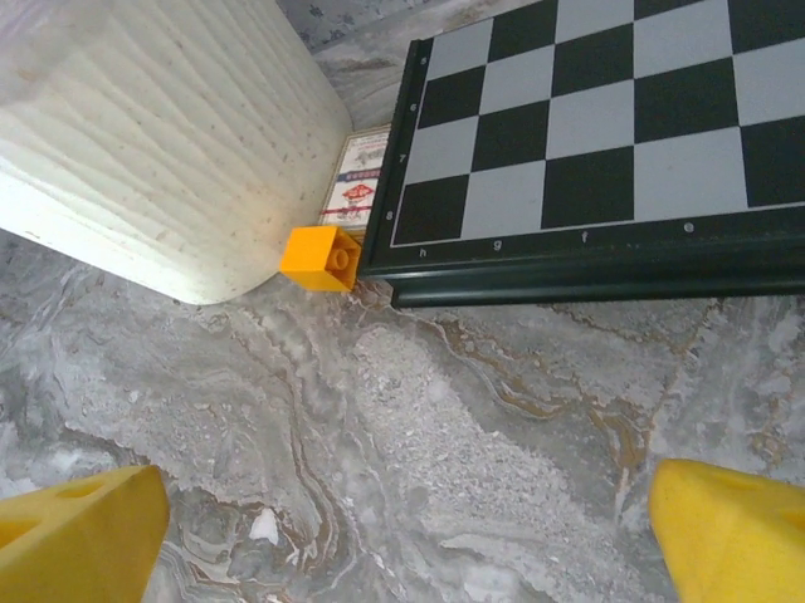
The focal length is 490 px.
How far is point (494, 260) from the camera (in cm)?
22.9
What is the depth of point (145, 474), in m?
0.088
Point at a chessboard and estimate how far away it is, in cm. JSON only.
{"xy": [588, 150], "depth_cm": 22.9}
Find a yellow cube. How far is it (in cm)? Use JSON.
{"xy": [320, 260], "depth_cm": 29.8}
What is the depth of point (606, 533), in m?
0.198
